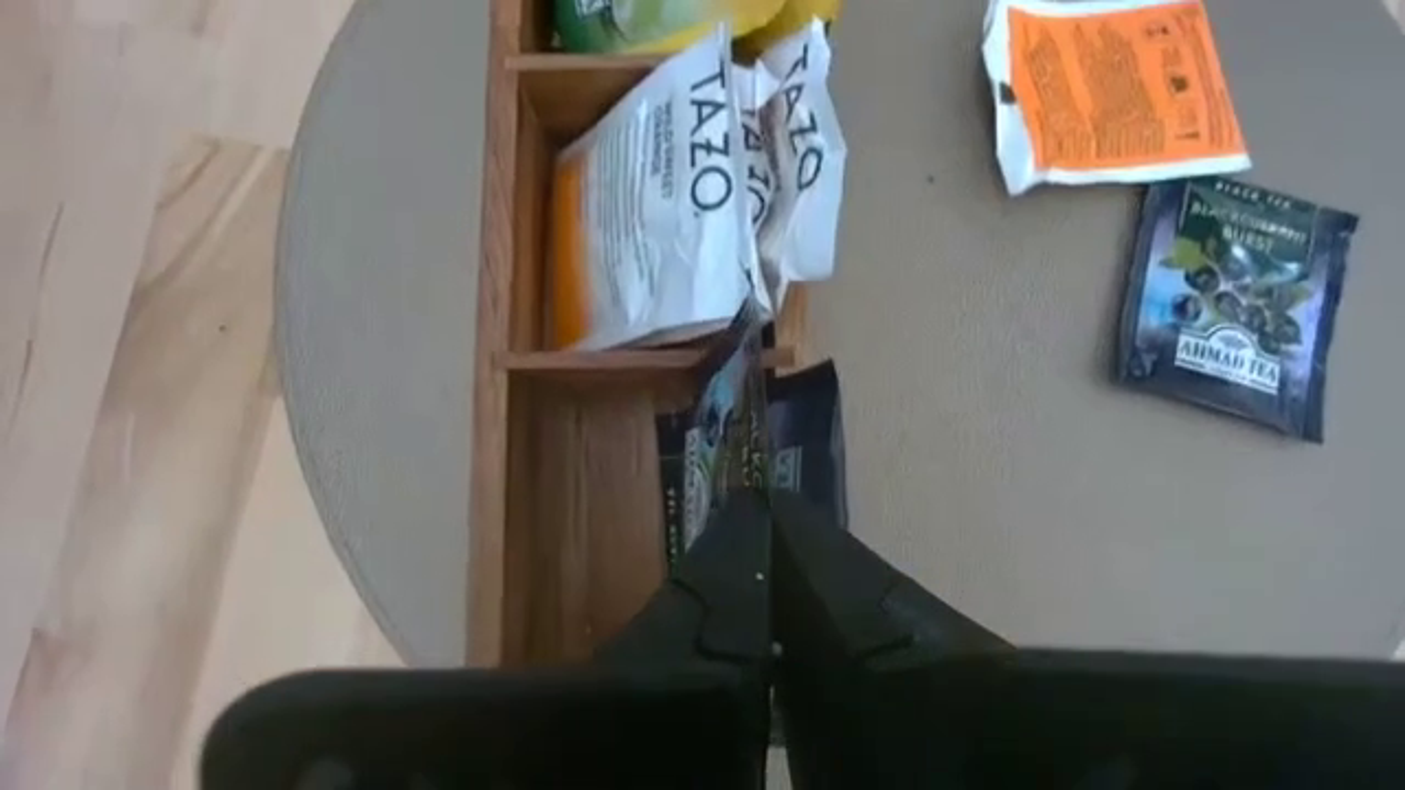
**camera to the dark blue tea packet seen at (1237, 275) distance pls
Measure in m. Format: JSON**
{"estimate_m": 0.216}

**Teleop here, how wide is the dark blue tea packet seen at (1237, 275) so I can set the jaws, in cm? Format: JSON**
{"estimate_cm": 6.3}

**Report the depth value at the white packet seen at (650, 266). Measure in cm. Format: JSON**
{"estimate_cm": 16.5}

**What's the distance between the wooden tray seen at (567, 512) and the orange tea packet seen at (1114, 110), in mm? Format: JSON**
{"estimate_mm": 212}

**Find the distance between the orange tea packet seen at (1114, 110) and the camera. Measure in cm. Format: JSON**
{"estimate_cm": 22.4}

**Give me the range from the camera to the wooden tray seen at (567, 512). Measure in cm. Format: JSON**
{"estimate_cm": 20.2}

